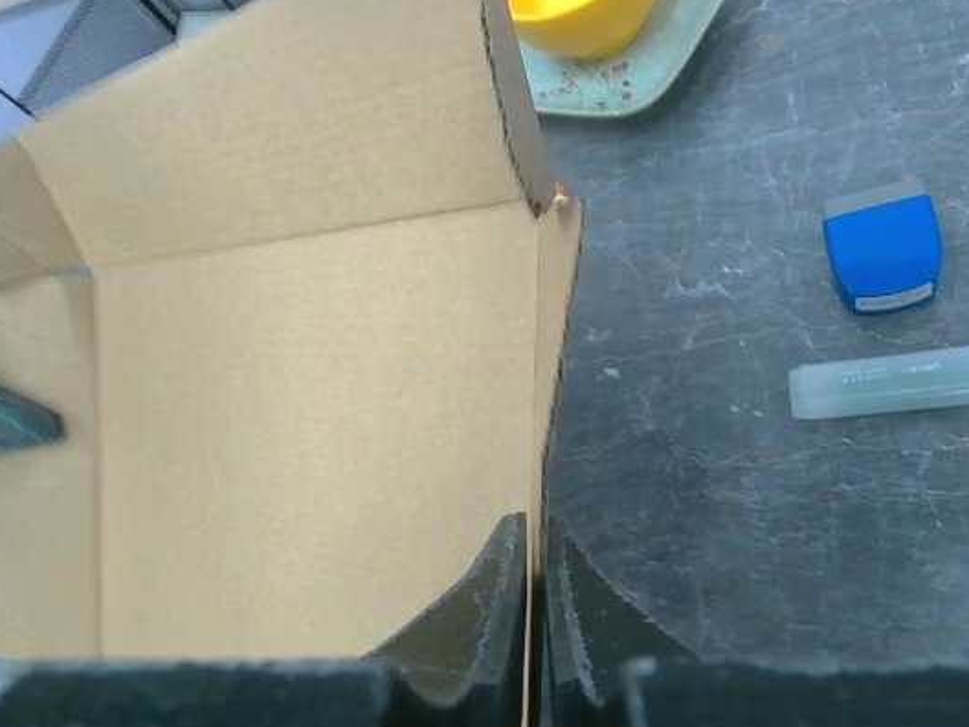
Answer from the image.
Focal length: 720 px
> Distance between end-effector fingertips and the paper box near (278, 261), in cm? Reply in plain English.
Measured from the fingertips, the paper box near (278, 261) is 14.7 centimeters away.
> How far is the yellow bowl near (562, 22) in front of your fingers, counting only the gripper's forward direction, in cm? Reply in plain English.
The remaining forward travel before the fingers are even with the yellow bowl is 33.4 centimeters.
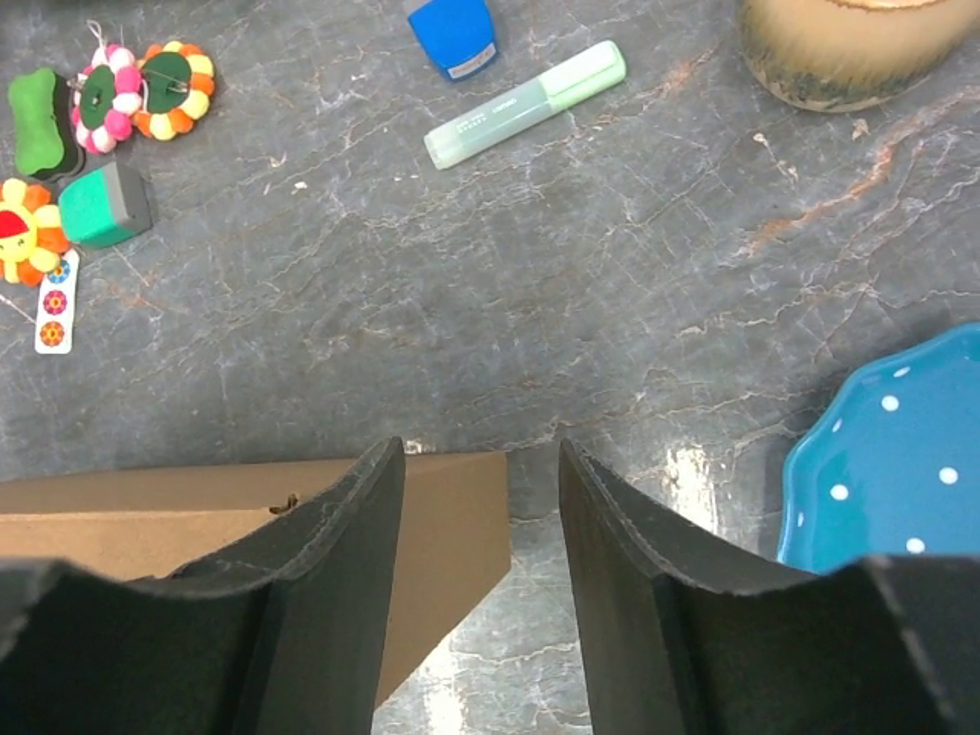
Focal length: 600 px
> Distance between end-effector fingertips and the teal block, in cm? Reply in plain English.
Measured from the fingertips, the teal block is 35.5 centimeters away.
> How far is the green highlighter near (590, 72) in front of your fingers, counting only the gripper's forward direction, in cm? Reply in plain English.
The remaining forward travel before the fingers are even with the green highlighter is 24.9 centimeters.
